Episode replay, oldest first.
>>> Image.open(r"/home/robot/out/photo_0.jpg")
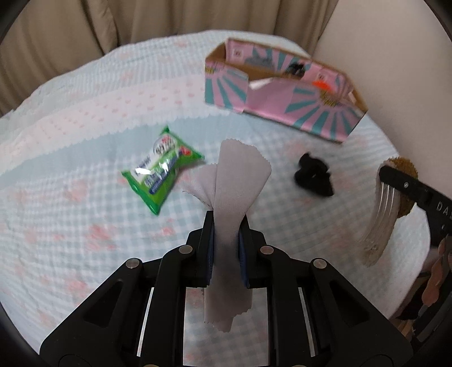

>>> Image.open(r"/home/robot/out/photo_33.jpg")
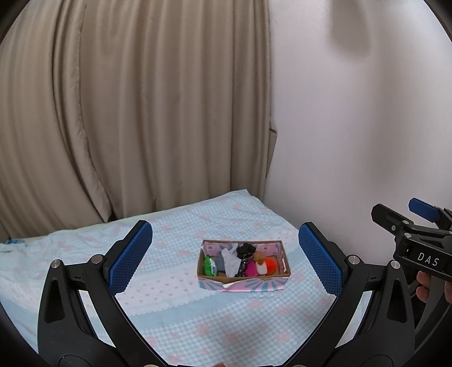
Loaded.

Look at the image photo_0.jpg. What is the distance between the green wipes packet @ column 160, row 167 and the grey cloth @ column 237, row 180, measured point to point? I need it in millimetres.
120

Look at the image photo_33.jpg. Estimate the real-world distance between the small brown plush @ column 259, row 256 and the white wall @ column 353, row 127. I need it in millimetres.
654

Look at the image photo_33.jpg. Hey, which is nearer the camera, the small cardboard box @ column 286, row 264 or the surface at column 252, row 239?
small cardboard box @ column 286, row 264

